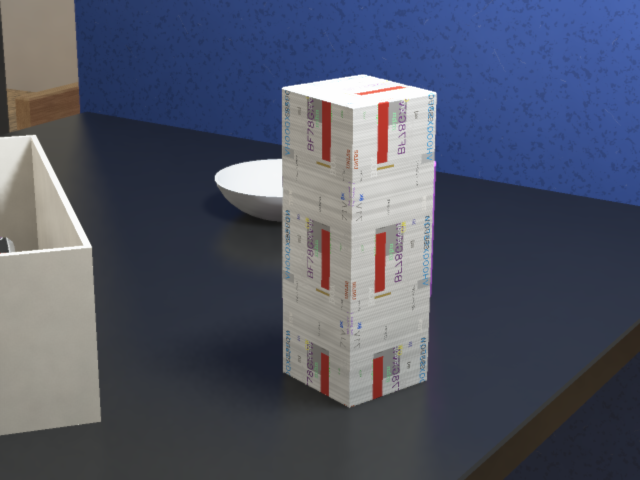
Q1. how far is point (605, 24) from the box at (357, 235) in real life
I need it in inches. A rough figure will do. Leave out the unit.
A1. 22

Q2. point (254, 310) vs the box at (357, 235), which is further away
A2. point (254, 310)

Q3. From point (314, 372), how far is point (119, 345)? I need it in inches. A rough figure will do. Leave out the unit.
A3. 6

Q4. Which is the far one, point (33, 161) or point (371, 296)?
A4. point (33, 161)

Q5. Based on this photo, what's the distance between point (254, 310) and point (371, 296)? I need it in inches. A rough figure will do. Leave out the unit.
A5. 8

